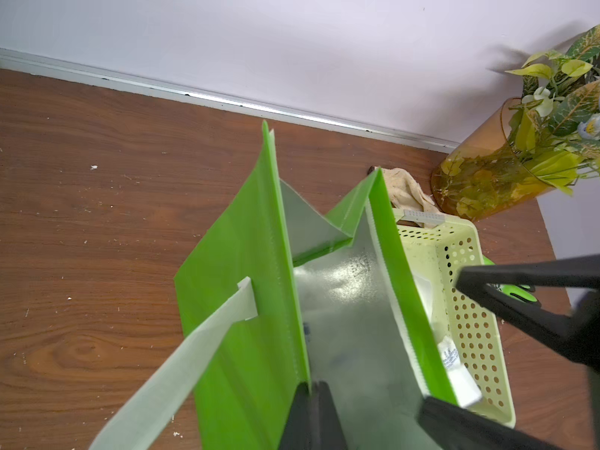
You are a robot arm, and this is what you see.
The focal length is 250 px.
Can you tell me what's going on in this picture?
A gripper is at an open green bag with a white strap, on a brown wood-grain surface beside a pale plastic basket and a vase of leafy plants.
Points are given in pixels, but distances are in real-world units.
What's the straight distance from the spot at (204, 423) over to the spot at (350, 69)?
533 mm
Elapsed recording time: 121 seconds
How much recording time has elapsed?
The elapsed recording time is 121 seconds.
Say how far the white strap handle seen at (194, 350) is from the beige cloth seen at (408, 191).
488 mm
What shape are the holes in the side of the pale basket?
The holes in the basket are round.
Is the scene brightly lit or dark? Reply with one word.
Bright
